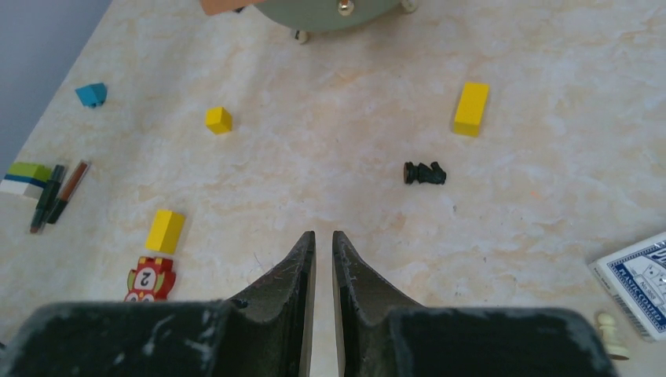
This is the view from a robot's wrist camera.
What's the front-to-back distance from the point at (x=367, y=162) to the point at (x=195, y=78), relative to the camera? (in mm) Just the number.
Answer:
140
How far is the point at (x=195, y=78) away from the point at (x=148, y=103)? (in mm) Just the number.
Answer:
88
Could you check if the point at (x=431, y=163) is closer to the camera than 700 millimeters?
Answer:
Yes.
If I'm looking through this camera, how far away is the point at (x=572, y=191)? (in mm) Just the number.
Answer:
316
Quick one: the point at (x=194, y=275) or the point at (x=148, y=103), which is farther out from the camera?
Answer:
point at (x=148, y=103)
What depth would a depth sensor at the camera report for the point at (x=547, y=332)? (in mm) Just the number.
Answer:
32
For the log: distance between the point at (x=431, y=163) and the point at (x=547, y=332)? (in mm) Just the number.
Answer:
338
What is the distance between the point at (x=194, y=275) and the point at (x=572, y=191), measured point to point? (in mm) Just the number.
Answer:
411
